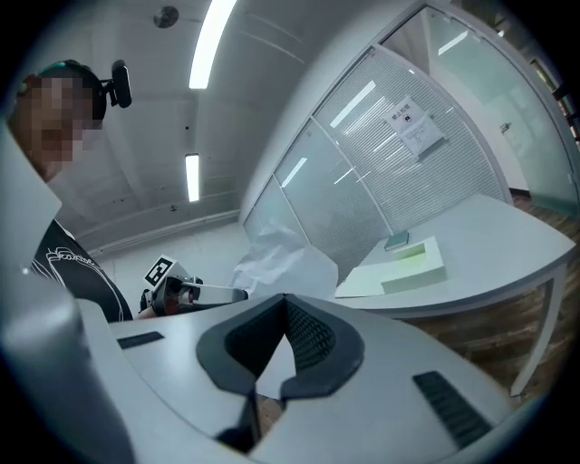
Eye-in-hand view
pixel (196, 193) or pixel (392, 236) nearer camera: pixel (392, 236)
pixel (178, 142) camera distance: 1.92 m
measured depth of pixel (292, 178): 1.98 m
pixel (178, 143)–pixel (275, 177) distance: 2.06 m
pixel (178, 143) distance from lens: 1.93 m
